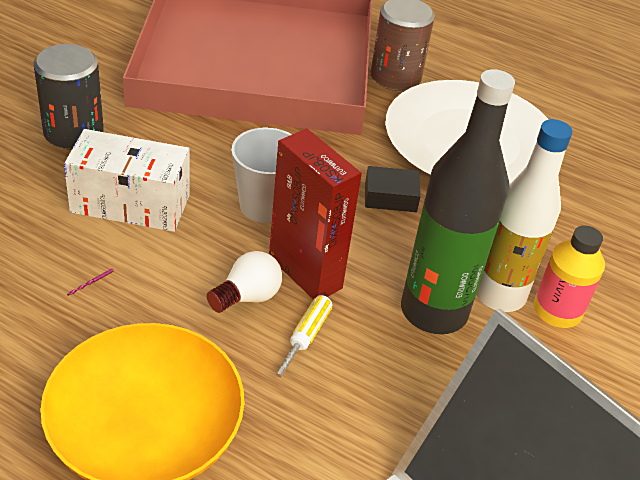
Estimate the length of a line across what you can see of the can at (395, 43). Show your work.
Actual span ≈ 7.2 cm
Edge pixels: (375, 40), (427, 49)
Span in the image = √((427 − 375)² + (49 − 40)²) = 53 px
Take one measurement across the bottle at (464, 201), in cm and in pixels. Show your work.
Actual span ≈ 7.3 cm
Edge pixels: (427, 190), (501, 212)
Span in the image = √((501 − 427)² + (212 − 190)²) = 77 px
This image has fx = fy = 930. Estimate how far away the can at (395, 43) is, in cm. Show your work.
Depth = focal length × actual span ÷ span in the image = 930 × 7.2 ÷ 53 = 126.3 cm
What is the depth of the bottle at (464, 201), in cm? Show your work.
Depth = focal length × actual span ÷ span in the image = 930 × 7.3 ÷ 77 = 88.2 cm
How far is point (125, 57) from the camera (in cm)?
129.9
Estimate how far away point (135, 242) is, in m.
1.043
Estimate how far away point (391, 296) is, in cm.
102.1
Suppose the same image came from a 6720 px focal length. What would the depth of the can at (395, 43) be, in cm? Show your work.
Depth = focal length × actual span ÷ span in the image = 6720 × 7.2 ÷ 53 = 912.9 cm
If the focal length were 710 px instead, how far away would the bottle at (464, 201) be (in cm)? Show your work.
Depth = focal length × actual span ÷ span in the image = 710 × 7.3 ÷ 77 = 67.3 cm
